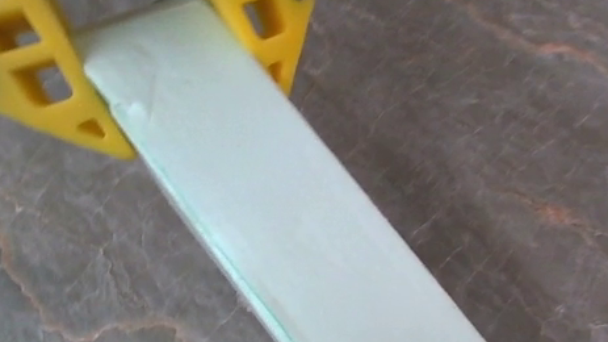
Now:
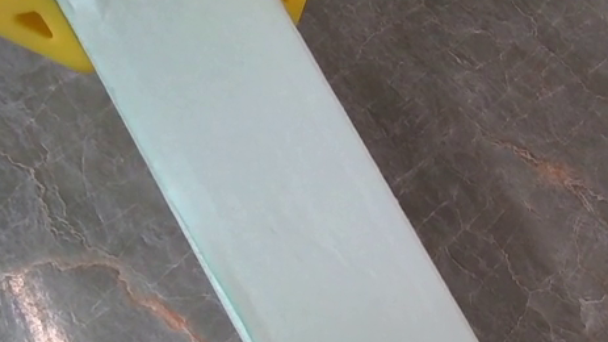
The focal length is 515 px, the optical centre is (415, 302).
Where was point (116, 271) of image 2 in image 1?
[173, 330]
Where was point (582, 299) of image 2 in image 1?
[592, 324]
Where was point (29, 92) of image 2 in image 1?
[98, 186]
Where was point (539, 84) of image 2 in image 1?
[532, 140]
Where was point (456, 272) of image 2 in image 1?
[474, 309]
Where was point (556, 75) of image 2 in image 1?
[546, 131]
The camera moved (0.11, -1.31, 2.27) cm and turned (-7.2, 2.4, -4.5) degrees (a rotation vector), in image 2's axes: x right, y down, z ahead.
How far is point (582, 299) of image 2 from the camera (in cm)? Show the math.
In image 1: (592, 324)
Lens distortion: small
Without the rotation = (592, 324) rotated by (7.2, -2.4, 4.5) degrees = (569, 272)
Parallax in y = 272 - 299 = -27 px
Pixels from centre = 272 - 302 = -30 px
Depth = (focal length × move down - pixels from centre × move ahead) / parallax = (515 × (-1.31) - (-30) × 2.27) / (-27) = (-674.65 - (-68.1)) / (-27) = -606.55 / (-27) = 22.5 cm
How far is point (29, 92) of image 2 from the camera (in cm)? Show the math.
In image 1: (98, 186)
Lens distortion: small
Without the rotation = (98, 186) rotated by (7.2, -2.4, 4.5) degrees = (67, 84)
Parallax in x = 67 - 29 = 38 px
Pixels from centre = 67 - 415 = -348 px
Depth = (focal length × move right - pixels from centre × move ahead) / parallax = (515 × 0.11 - (-348) × 2.27) / 38 = (56.65 - (-789.96)) / 38 = 846.61 / 38 = 22.3 cm
